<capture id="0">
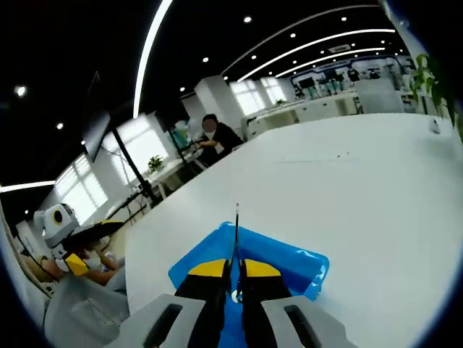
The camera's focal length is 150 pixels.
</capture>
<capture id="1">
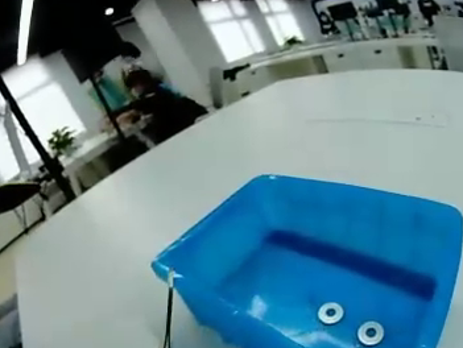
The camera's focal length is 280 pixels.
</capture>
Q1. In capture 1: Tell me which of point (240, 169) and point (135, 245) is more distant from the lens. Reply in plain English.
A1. Given point (240, 169) and point (135, 245), the farther one from the lens is point (240, 169).

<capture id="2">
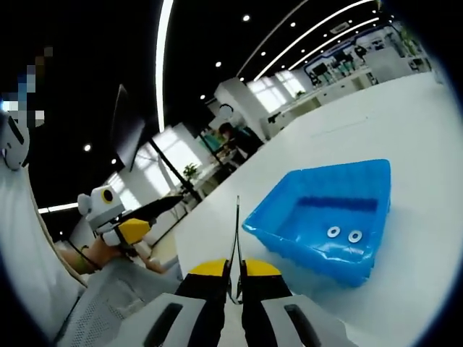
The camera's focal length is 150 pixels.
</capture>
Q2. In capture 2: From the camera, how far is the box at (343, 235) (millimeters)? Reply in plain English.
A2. The camera's distance to the box at (343, 235) comes out to 129mm.

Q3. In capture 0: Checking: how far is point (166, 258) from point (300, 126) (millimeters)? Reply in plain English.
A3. The distance separating point (166, 258) and point (300, 126) is roughly 910mm.

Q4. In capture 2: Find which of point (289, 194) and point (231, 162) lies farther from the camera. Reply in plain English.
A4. Between point (289, 194) and point (231, 162), the greater distance from the camera belongs to point (231, 162).

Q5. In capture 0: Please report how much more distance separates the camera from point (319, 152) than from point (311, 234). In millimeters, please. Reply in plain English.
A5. Compared with point (311, 234), point (319, 152) is farther from the lens by 215mm.

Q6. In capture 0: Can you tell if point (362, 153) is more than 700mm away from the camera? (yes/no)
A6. No

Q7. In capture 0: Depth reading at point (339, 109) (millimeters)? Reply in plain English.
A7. Point (339, 109) lies at roughly 1818mm from the camera.

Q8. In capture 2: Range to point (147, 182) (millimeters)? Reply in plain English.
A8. The camera sees point (147, 182) at a depth of 3754mm.

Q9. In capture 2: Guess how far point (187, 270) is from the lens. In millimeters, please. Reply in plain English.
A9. Seen from the camera, point (187, 270) lies at a depth of 288mm.

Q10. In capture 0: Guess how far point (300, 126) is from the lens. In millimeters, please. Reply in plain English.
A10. Along the camera's viewing axis, point (300, 126) is 804mm out.

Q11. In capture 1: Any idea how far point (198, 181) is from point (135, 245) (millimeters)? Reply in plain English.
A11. The estimated distance from point (135, 245) to point (198, 181) is 153mm.

